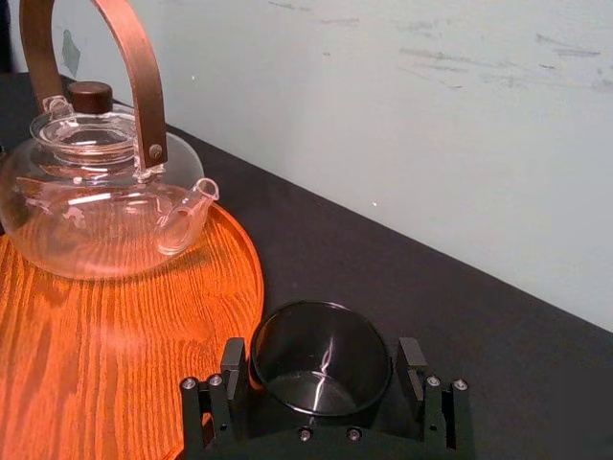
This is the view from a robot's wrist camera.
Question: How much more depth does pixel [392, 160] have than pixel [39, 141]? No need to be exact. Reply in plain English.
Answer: The camera's distance to pixel [392, 160] is greater than its distance to pixel [39, 141] by 5 inches.

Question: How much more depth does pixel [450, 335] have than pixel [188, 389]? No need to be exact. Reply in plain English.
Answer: The camera's distance to pixel [450, 335] is greater than its distance to pixel [188, 389] by 5 inches.

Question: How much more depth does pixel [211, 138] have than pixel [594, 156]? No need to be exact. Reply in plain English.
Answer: The camera's distance to pixel [211, 138] is greater than its distance to pixel [594, 156] by 10 inches.

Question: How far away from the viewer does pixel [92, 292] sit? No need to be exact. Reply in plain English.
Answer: Pixel [92, 292] lies at roughly 10 inches from the camera.

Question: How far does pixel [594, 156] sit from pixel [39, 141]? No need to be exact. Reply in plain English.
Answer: A straight line from pixel [39, 141] to pixel [594, 156] would be 15 inches long.

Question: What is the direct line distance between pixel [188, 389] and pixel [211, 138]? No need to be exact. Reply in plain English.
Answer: The 3D distance between pixel [188, 389] and pixel [211, 138] comes to 17 inches.

